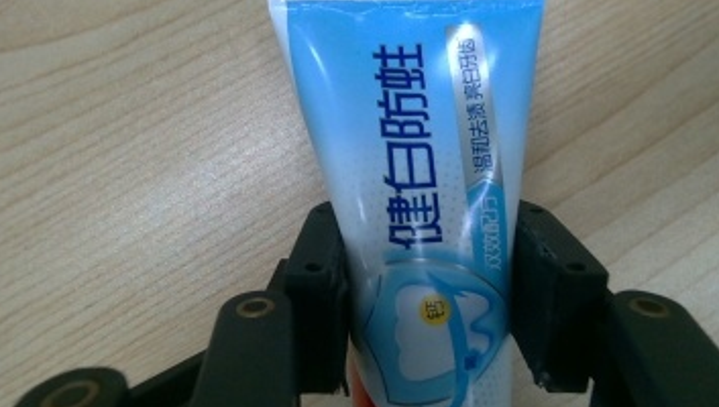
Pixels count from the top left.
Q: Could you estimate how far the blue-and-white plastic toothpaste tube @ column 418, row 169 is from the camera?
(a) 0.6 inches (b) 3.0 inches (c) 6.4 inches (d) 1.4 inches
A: b
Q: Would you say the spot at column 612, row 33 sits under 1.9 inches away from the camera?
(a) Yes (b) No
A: b
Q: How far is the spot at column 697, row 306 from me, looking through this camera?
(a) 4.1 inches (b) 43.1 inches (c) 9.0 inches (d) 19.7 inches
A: a
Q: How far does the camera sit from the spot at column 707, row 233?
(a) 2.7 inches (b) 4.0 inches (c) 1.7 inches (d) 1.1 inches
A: b
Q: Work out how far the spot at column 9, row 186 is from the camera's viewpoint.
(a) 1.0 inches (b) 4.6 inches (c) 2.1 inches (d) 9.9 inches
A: b
